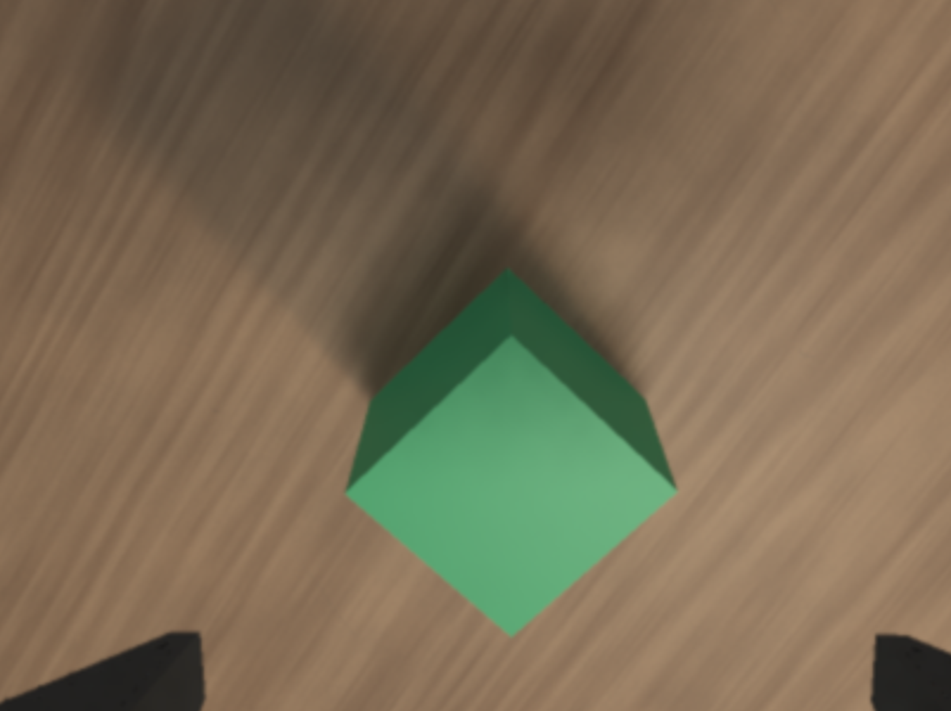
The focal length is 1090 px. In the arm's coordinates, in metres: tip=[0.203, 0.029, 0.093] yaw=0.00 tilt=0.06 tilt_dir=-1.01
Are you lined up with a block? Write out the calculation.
Block: at (508, 456)
Spot straight below the gripper: (522, 476)
Gap right in the picture ≈ -0.003 m
Gap up in the picture ≈ 0.005 m
Picture right, in the arm's axes = (cos(yaw), sin(yaw)) = (cos(0.00), sin(0.00)) = (1.000, 0.000)
Picture up, in the arm's axes = (-sin(yaw), cos(yaw)) = (0.000, 1.000)
Move = gap right × picture right + gap up × picture up = -0.003 × (1.000, 0.000) + 0.005 × (0.000, 1.000) = (-0.003, 0.005) m
New position = tip + move = (0.203, 0.029) + (-0.003, 0.005) = (0.200, 0.034) m
Distance to move = √((-0.003)² + 0.005²) = 0.006 m
Lined up (within 0.02 m)? 0.006 < 0.02, so yes
